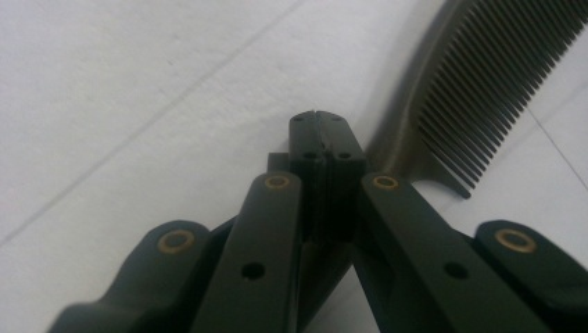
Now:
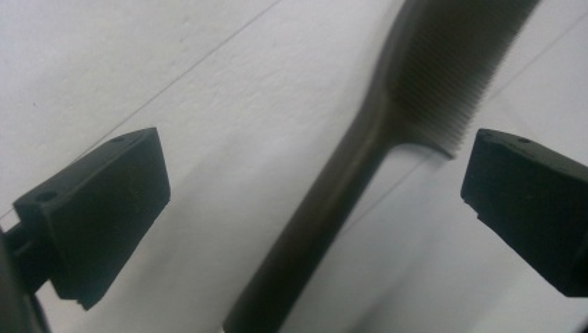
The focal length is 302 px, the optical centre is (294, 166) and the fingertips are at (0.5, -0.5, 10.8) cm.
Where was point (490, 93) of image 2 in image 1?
[526, 124]
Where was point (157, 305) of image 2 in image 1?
out of view
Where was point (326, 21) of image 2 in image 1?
[342, 38]
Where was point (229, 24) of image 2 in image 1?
[228, 42]
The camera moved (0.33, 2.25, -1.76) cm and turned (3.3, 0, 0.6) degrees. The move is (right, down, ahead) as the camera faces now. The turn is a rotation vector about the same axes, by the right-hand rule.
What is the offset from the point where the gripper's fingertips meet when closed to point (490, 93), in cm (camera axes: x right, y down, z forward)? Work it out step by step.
Same point in image 1: (526, 124)
Lens distortion: small
Corrected for the turn = (526, 124) rotated by (-3.3, 0, -0.6) degrees = (524, 139)
Shift in y = 139 - 93 = 46 px
Pixels from centre = 139 - 166 = -27 px
Depth = (focal length * move down - pixels from centre * move ahead) / shift = (302 * 2.25 - (-27) * (-1.76)) / 46 = (679.5 - 47.52) / 46 = 631.98 / 46 = 13.7 cm
Right of the camera = (x - centre x) * depth / focal length = (490 - 294) * 13.7 / 302 = 8.9 cm
Down from the camera = (y - centre y) * depth / focal length = (93 - 166) * 13.7 / 302 = -3.3 cm
From the fingertips = (right, down, depth) - fingertips = (8.9, -3.3, 13.7) - (0.5, -0.5, 10.8) = (8.4, -2.8, 2.9) cm
Would the fingertips close on that exact spot? no
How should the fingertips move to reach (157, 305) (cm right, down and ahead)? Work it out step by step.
Same point in image 1: out of view, so can't triangulate
Depth: about 12.1 cm
Right of the camera = (x - centre x) * depth / focal length = (157 - 294) * 12.1 / 302 = -5.5 cm
Down from the camera = (y - centre y) * depth / focal length = (305 - 166) * 12.1 / 302 = 5.6 cm
From the fingertips = (right, down, depth) - fingertips = (-5.5, 5.6, 12.1) - (0.5, -0.5, 10.8) = (-6.0, 6.1, 1.3) cm
Would the fingertips close on that exact spot? no
